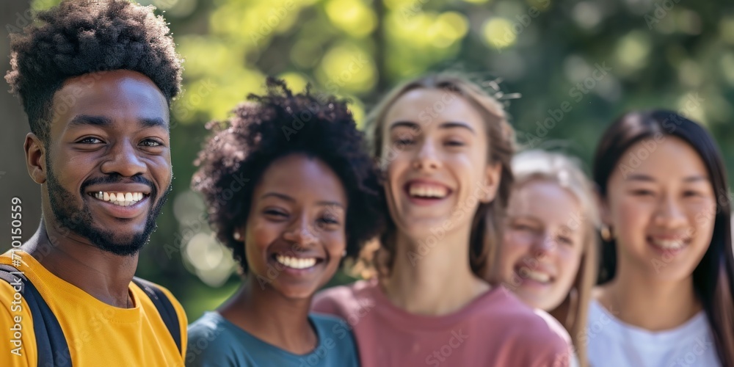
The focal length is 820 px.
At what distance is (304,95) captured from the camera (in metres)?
3.50

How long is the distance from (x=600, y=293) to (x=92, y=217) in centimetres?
293

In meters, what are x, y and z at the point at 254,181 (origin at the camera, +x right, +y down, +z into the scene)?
(-0.45, -0.01, 3.27)

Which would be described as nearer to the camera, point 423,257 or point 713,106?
point 423,257

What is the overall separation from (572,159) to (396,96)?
1.62 metres

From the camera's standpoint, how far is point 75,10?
2.45m

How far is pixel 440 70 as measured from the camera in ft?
21.7

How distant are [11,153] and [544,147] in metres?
3.41

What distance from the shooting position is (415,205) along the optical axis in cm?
356

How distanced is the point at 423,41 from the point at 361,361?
322cm

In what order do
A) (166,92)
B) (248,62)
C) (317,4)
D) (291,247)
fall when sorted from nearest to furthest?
(166,92)
(291,247)
(317,4)
(248,62)

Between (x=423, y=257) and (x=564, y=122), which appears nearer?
(x=423, y=257)

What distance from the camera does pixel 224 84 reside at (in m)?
6.41

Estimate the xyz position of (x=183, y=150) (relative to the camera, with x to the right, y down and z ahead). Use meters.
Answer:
(-1.43, -0.25, 6.39)

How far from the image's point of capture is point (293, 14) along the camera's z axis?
640 cm

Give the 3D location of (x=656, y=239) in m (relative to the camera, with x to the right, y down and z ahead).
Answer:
(1.43, 0.28, 4.06)

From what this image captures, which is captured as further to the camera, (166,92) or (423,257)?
(423,257)

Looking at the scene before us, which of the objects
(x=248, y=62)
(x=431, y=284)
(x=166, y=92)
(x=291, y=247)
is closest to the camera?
(x=166, y=92)

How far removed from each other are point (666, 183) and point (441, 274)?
126cm

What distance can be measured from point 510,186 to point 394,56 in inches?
99.0

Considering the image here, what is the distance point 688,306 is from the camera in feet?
14.0

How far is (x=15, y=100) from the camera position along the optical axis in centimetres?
332

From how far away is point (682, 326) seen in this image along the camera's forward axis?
4.21 metres
